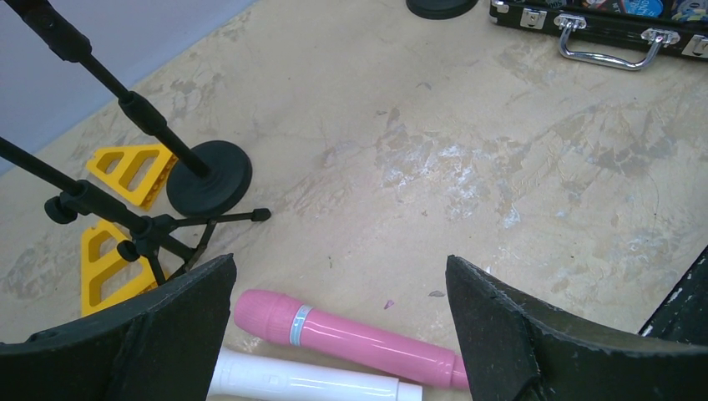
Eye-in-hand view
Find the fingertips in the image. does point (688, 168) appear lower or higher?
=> higher
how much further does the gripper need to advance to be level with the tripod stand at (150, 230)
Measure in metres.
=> ~0.12 metres
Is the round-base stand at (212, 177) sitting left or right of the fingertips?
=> left
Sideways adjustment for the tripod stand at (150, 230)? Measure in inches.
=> left by 7 inches
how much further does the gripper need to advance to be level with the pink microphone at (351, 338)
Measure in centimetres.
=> ~4 centimetres
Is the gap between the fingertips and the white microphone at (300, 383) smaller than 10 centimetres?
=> no
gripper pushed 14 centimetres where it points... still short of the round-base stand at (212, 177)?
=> yes
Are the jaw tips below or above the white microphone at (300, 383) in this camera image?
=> above
